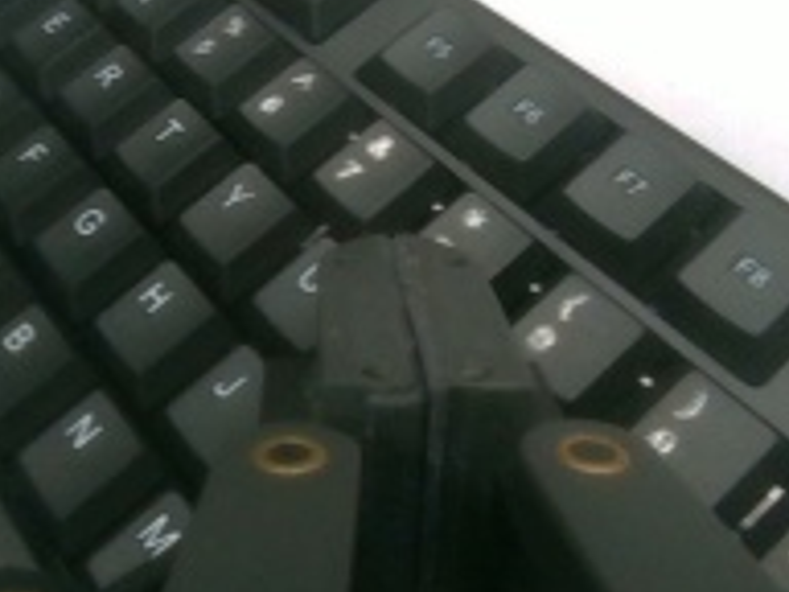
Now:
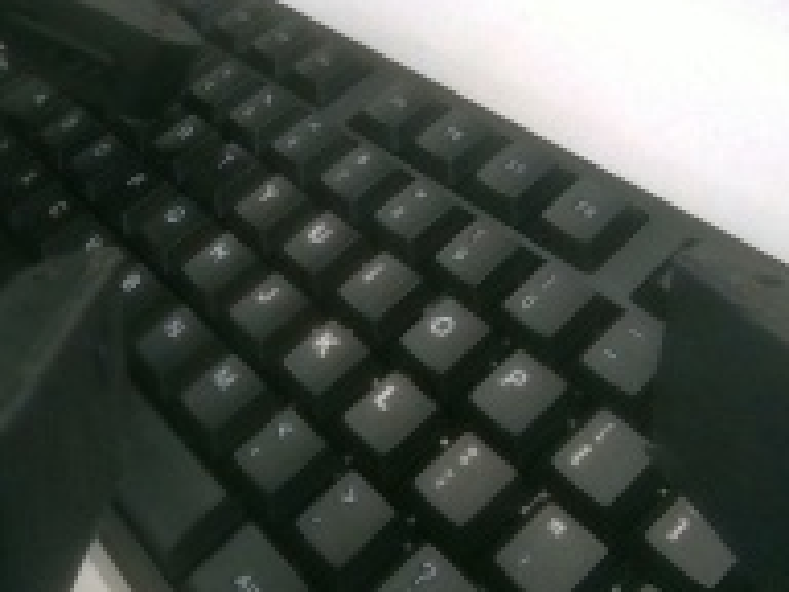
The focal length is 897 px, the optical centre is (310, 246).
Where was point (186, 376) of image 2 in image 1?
[101, 515]
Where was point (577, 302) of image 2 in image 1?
[749, 450]
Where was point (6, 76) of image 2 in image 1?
out of view
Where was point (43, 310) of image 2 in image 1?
on the gripper
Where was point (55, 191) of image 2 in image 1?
out of view
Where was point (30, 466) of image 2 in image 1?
on the gripper
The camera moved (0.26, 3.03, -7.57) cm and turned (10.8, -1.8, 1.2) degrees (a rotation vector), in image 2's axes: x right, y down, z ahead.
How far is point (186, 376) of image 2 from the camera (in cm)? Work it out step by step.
Match in image 1: (101, 515)
Lens distortion: small
Corrected for the turn = (101, 515) rotated by (-10.8, 1.8, -1.2) degrees = (123, 715)
Shift in y = 715 - 376 = 339 px
Pixels from centre = 715 - 246 = 469 px
Depth = (focal length * move down - pixels from centre * move ahead) / shift = (897 * 3.03 - 469 * (-7.57)) / 339 = (2717.91 - (-3550.33)) / 339 = 6268.24 / 339 = 18.5 cm
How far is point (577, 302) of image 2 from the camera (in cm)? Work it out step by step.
Match in image 1: (749, 450)
Lens distortion: small
Corrected for the turn = (749, 450) rotated by (-10.8, 1.8, -1.2) degrees = (820, 633)
Shift in y = 633 - 302 = 331 px
Pixels from centre = 633 - 246 = 387 px
Depth = (focal length * move down - pixels from centre * move ahead) / shift = (897 * 3.03 - 387 * (-7.57)) / 331 = (2717.91 - (-2929.59)) / 331 = 5647.5 / 331 = 17.1 cm
